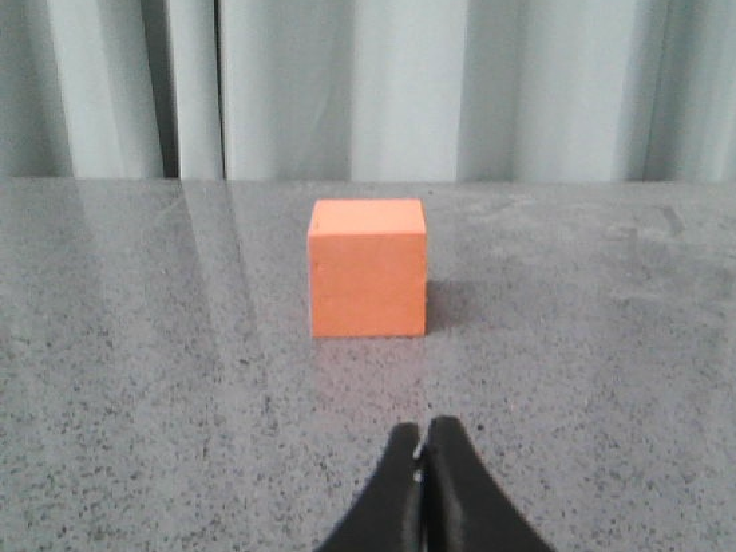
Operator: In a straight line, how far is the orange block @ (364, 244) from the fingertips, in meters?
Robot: That's about 0.227 metres.
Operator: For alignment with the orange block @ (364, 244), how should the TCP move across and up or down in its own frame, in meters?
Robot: Move the gripper 0.035 metres left and 0.025 metres down.
